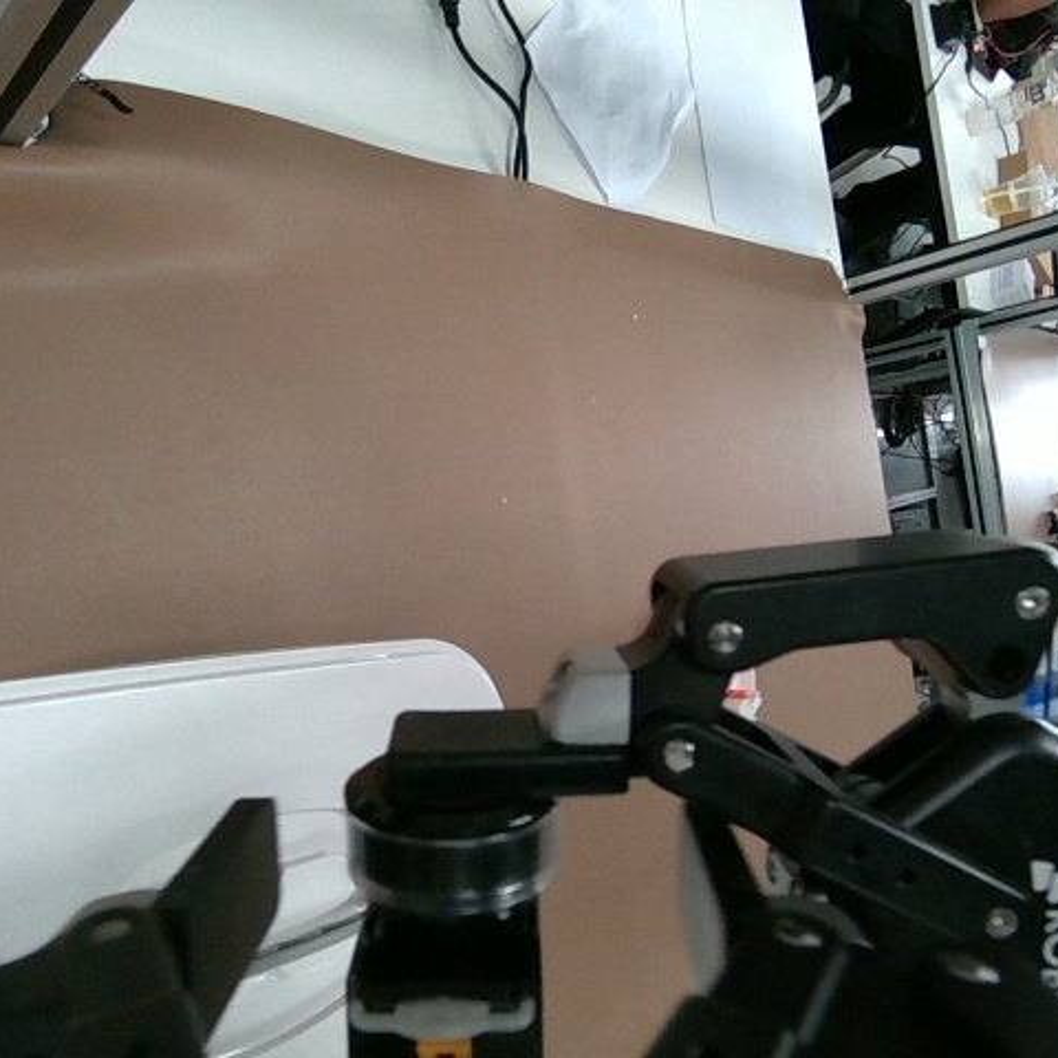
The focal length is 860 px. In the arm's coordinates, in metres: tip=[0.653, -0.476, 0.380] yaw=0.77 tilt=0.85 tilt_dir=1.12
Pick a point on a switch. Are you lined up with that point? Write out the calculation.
Switch: pixel (446, 882)
Going straight down, the gripper lands at: (65, 784)
Gap right in the image ≈ -0.023 m (as if seen from straight overhead; perspective puts the point's pixel right of the landing spot)
Gap up in the image ≈ 0.002 m
Image right, in the arm's axes = (cos(yaw), sin(yaw)) = (cos(0.77), sin(0.77)) = (0.718, 0.696)
Image up, in the arm's axes = (-sin(yaw), cos(yaw)) = (-0.696, 0.718)
Move = gap right * image right + gap up * image up = -0.023 * (0.718, 0.696) + 0.002 * (-0.696, 0.718) = (-0.018, -0.015) m
Target = tip + move = (0.653, -0.476) + (-0.018, -0.015) = (0.635, -0.491) m
Distance to move = sqrt((-0.018)^2 + (-0.015)^2) = 0.023 m
Lined up (within 0.02 m)? 0.023 >= 0.02, so no
